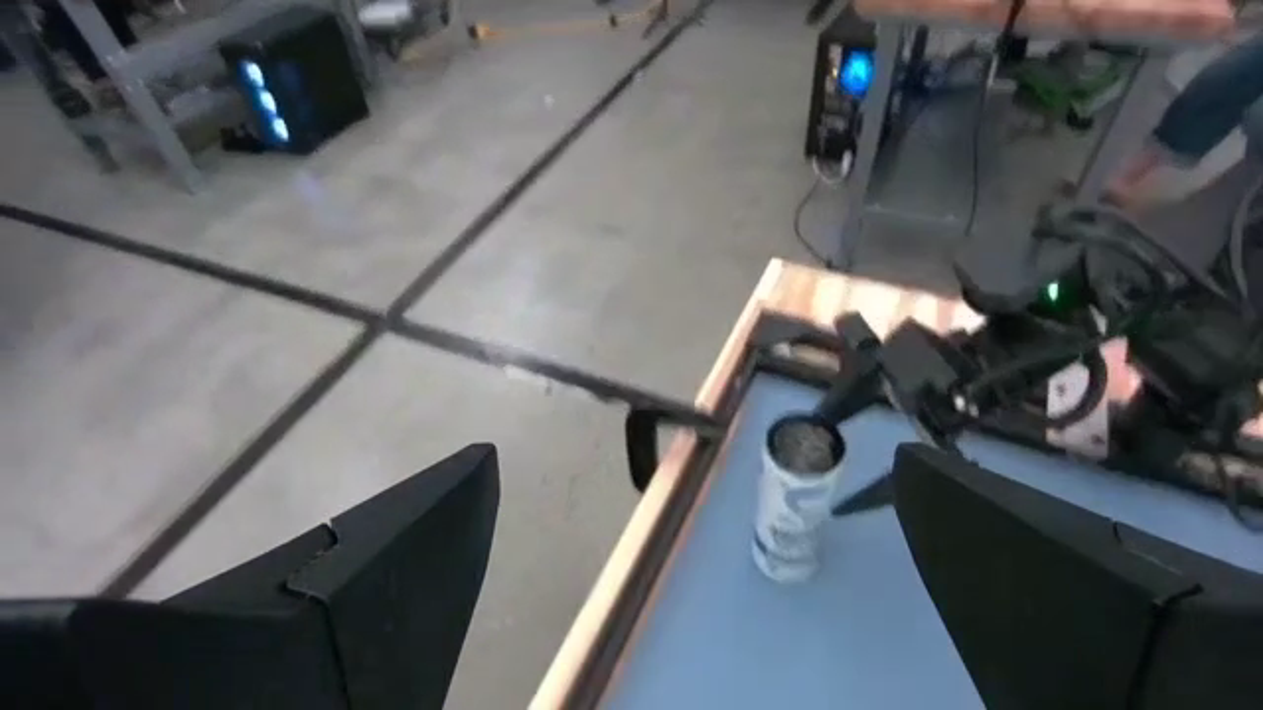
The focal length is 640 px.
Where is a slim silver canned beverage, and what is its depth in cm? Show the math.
Location: (804, 446)
Endpoints: (759, 492), (831, 503)
Apparent size = √((831 - 759)² + (503 - 492)²) = 73 px
True size ≈ 5.0 cm
Distance = focal length · true size / apparent size = 640 · 5.0 / 73 = 43.8 cm
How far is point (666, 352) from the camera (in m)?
1.884
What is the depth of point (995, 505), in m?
0.080
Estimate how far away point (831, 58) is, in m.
2.240
